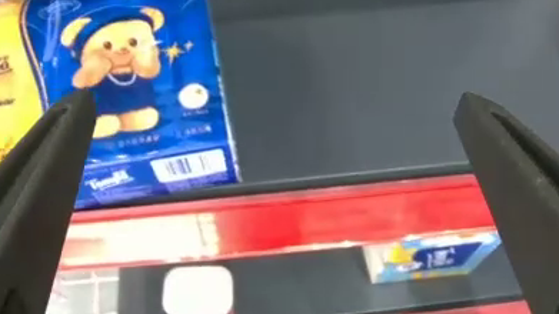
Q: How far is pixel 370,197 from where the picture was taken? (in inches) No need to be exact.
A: 12
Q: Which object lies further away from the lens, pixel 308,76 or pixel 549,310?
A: pixel 308,76
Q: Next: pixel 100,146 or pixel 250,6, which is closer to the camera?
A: pixel 100,146
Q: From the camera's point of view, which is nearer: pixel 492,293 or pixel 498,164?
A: pixel 498,164
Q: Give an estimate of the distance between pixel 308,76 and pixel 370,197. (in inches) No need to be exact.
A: 4
